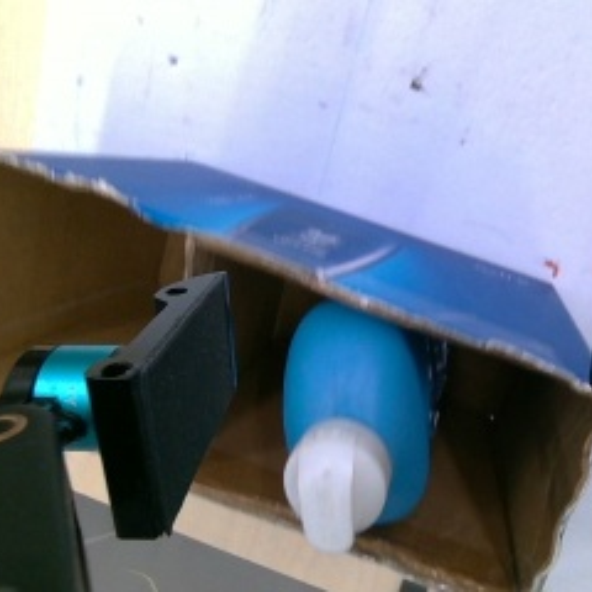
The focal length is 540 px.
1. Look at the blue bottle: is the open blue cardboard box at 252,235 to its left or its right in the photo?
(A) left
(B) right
(A) left
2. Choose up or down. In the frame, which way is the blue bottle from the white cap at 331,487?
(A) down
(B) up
(B) up
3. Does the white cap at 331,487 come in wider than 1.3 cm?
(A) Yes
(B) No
(A) Yes
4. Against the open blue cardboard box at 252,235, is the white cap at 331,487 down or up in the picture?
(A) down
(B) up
(A) down
